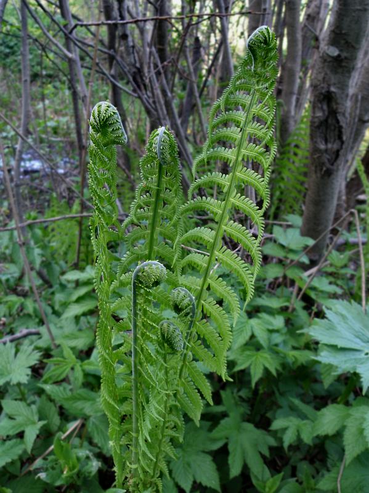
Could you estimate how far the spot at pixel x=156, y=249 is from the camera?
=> Around 86.0 centimetres.
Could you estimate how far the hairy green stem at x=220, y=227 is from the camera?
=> Around 81.0 centimetres.
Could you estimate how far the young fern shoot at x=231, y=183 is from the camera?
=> Around 79.0 centimetres.
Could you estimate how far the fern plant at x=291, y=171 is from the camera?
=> Around 201.6 centimetres.
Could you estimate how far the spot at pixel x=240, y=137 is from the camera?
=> Around 77.4 centimetres.
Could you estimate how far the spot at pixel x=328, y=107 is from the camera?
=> Around 145.5 centimetres.
